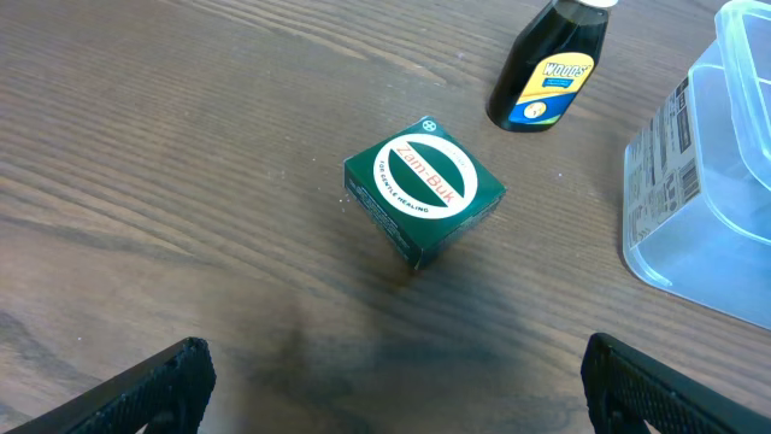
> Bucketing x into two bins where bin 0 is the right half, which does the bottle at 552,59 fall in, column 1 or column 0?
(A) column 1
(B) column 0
B
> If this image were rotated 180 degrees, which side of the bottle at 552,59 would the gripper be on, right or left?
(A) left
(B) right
B
